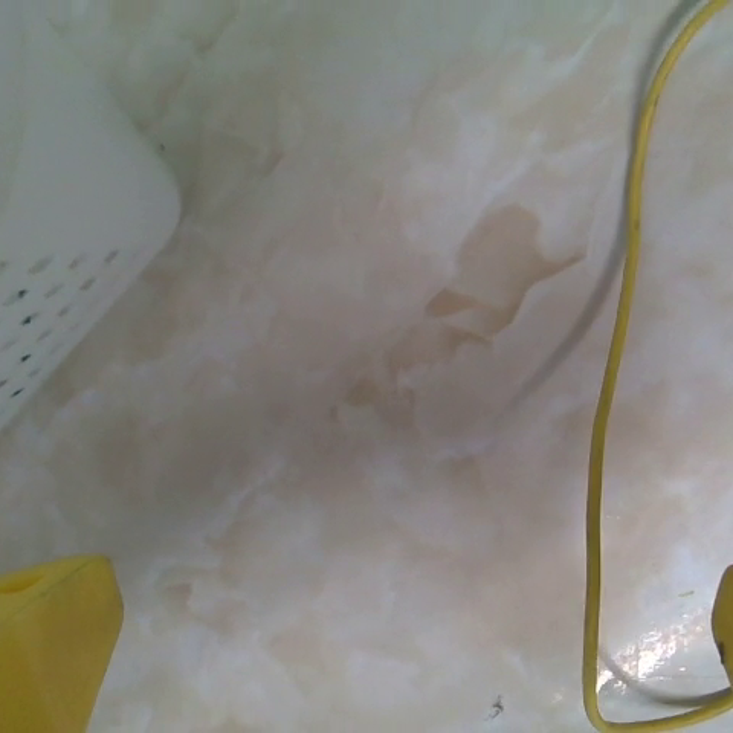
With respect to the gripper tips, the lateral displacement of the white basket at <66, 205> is 7.4 centimeters to the left.
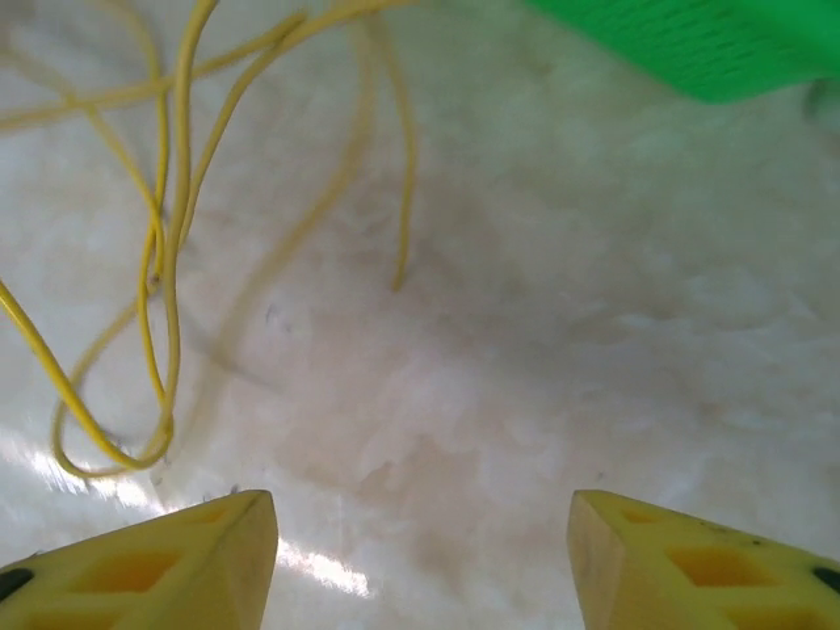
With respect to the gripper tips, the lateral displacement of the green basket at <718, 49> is 10.0 centimeters to the right.
